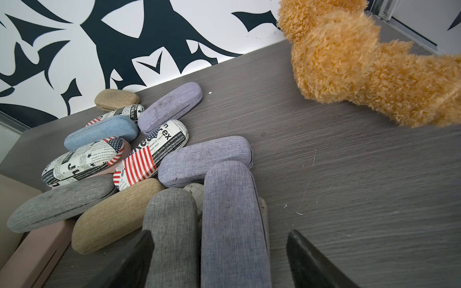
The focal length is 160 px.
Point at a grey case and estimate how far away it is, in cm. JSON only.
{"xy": [185, 166], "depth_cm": 25.1}
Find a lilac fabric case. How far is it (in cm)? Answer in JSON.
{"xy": [175, 104], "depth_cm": 34.3}
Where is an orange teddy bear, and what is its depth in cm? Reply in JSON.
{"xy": [348, 67], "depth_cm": 13.5}
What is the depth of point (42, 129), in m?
0.557
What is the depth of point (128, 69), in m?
0.479
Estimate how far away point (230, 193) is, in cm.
17.7
